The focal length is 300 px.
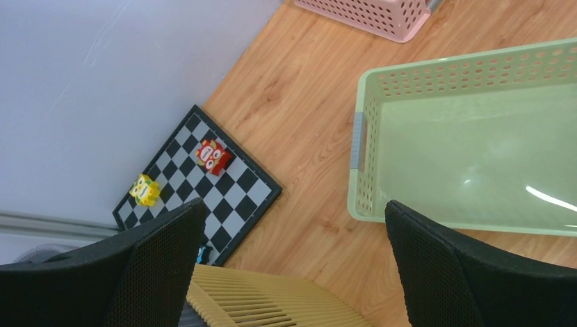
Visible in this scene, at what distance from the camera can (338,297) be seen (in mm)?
421

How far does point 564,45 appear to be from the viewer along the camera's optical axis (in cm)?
31.3

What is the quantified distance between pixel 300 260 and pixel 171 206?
11.68 inches

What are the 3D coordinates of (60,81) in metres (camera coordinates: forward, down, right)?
(0.498, -0.134, -0.375)

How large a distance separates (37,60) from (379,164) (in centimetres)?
54.7

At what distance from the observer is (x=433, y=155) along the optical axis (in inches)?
16.44

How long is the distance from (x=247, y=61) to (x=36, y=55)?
362 millimetres

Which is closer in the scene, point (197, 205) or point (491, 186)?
point (197, 205)

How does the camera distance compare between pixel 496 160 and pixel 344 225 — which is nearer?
pixel 496 160

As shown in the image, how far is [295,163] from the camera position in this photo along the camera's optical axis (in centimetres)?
52.4

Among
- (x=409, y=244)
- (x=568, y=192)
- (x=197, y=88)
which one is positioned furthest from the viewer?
(x=197, y=88)

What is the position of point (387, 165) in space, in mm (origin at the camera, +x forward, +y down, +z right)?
(445, 3, 148)

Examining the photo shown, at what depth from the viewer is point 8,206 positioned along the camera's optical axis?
551 millimetres

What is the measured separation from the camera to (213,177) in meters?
0.576

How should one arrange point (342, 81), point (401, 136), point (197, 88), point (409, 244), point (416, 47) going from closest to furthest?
point (409, 244)
point (401, 136)
point (416, 47)
point (342, 81)
point (197, 88)

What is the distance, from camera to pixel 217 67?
664 mm

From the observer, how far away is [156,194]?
63.0 centimetres

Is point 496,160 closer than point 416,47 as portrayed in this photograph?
Yes

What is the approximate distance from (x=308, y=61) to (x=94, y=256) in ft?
1.834

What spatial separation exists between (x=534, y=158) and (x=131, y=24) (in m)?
0.639

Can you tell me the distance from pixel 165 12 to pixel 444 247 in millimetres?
603

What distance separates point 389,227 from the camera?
14.2 cm

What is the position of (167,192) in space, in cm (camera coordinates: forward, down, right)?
(62.5, 6.0, -25.1)
